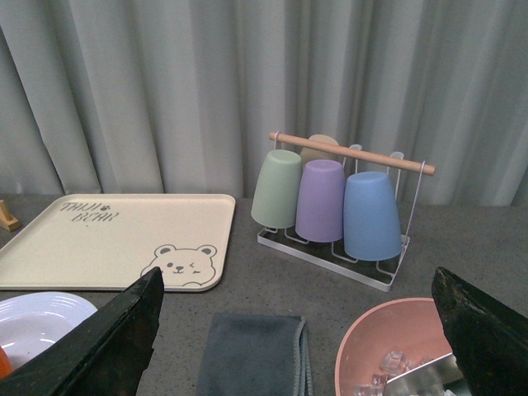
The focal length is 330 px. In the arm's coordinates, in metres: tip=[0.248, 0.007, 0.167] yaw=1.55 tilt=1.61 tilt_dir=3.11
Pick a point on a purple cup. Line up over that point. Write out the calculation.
Purple cup: pixel (322, 190)
Spot straight below the gripper: below the picture
Error right in the picture ≈ 0.068 m
Error up in the picture ≈ 0.330 m
Picture right, in the arm's axes = (cos(yaw), sin(yaw)) = (cos(1.55), sin(1.55)) = (0.021, 1.000)
Picture up, in the arm's axes = (-sin(yaw), cos(yaw)) = (-1.000, 0.021)
Move = error right · picture right + error up · picture up = 0.068 · (0.021, 1.000) + 0.330 · (-1.000, 0.021) = (-0.329, 0.075) m
Goal = tip + move = (0.248, 0.007) + (-0.329, 0.075) = (-0.081, 0.082) m
Length of the move = √((-0.329)² + 0.075²) = 0.337 m
Already lined up (within 0.02 m)? 0.337 ≥ 0.02, so no
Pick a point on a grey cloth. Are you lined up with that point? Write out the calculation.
Grey cloth: pixel (256, 354)
Spot straight below the gripper: below the picture
Error right in the picture ≈ -0.026 m
Error up in the picture ≈ 0.174 m
Picture right, in the arm's axes = (cos(yaw), sin(yaw)) = (cos(1.55), sin(1.55)) = (0.021, 1.000)
Picture up, in the arm's axes = (-sin(yaw), cos(yaw)) = (-1.000, 0.021)
Move = error right · picture right + error up · picture up = -0.026 · (0.021, 1.000) + 0.174 · (-1.000, 0.021) = (-0.175, -0.022) m
Goal = tip + move = (0.248, 0.007) + (-0.175, -0.022) = (0.073, -0.015) m
Length of the move = √((-0.175)² + (-0.022)²) = 0.176 m
Lined up (within 0.02 m)? 0.176 ≥ 0.02, so no
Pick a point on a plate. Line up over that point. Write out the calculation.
Plate: pixel (35, 319)
Spot straight below the gripper: below the picture
Error right in the picture ≈ -0.306 m
Error up in the picture ≈ 0.218 m
Picture right, in the arm's axes = (cos(yaw), sin(yaw)) = (cos(1.55), sin(1.55)) = (0.021, 1.000)
Picture up, in the arm's axes = (-sin(yaw), cos(yaw)) = (-1.000, 0.021)
Move = error right · picture right + error up · picture up = -0.306 · (0.021, 1.000) + 0.218 · (-1.000, 0.021) = (-0.224, -0.301) m
Goal = tip + move = (0.248, 0.007) + (-0.224, -0.301) = (0.024, -0.294) m
Length of the move = √((-0.224)² + (-0.301)²) = 0.375 m
Already lined up (within 0.02 m)? 0.375 ≥ 0.02, so no
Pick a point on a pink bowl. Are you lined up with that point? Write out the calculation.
Pink bowl: pixel (406, 325)
Spot straight below the gripper: below the picture
Error right in the picture ≈ 0.134 m
Error up in the picture ≈ 0.163 m
Picture right, in the arm's axes = (cos(yaw), sin(yaw)) = (cos(1.55), sin(1.55)) = (0.021, 1.000)
Picture up, in the arm's axes = (-sin(yaw), cos(yaw)) = (-1.000, 0.021)
Move = error right · picture right + error up · picture up = 0.134 · (0.021, 1.000) + 0.163 · (-1.000, 0.021) = (-0.160, 0.137) m
Goal = tip + move = (0.248, 0.007) + (-0.160, 0.137) = (0.088, 0.144) m
Length of the move = √((-0.160)² + 0.137²) = 0.211 m
Lined up (within 0.02 m)? 0.211 ≥ 0.02, so no
